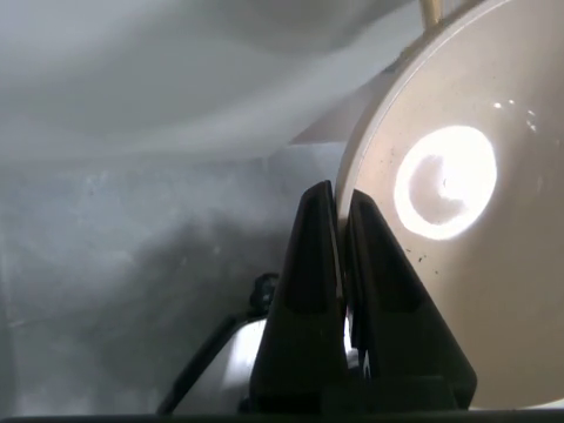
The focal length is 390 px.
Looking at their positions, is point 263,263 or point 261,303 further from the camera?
point 263,263

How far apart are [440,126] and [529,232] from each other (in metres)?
0.074

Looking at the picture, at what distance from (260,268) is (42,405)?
1.373ft

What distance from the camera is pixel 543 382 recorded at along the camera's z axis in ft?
0.502

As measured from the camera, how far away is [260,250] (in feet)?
2.469

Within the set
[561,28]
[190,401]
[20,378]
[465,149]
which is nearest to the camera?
[561,28]

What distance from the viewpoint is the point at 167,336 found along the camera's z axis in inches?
27.77

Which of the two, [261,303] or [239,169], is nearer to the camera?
[261,303]

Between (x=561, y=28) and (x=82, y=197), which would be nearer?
(x=561, y=28)

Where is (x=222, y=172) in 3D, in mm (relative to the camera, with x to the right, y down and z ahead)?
(-110, -74, 733)

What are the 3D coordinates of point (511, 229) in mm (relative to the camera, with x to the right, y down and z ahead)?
(118, 9, 188)

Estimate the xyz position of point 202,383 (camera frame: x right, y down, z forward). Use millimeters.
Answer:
(-100, 219, 490)

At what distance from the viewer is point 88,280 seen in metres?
0.665

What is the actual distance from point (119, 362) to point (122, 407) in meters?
0.078

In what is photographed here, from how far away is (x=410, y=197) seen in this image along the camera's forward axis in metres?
0.184

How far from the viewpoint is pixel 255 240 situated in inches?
29.49

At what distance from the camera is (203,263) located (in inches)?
28.38

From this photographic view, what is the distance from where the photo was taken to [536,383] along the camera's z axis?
154 mm

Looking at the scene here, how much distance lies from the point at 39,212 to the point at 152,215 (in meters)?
0.171

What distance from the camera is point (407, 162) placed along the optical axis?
174mm

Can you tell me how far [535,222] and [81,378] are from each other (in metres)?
0.722

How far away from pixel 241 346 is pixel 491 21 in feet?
1.508

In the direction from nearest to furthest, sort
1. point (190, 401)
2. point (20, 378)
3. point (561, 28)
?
point (561, 28), point (190, 401), point (20, 378)
